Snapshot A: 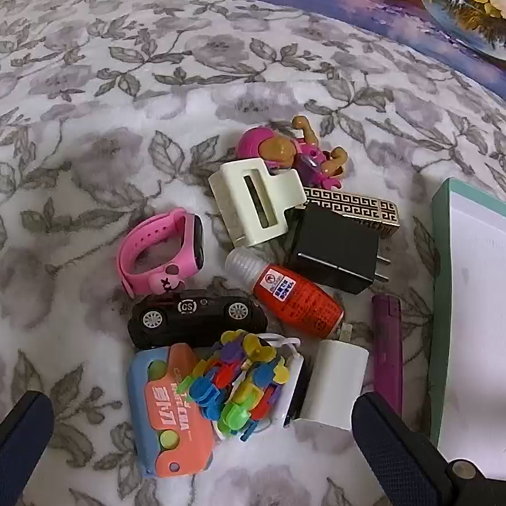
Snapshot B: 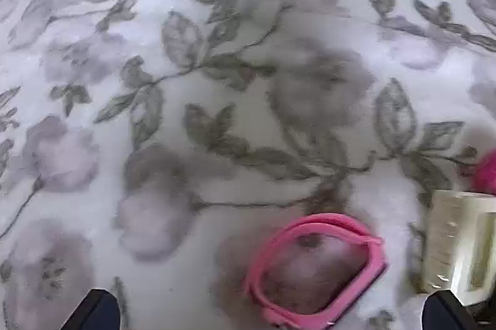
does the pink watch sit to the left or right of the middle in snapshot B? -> right
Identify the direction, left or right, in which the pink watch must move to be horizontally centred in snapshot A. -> right
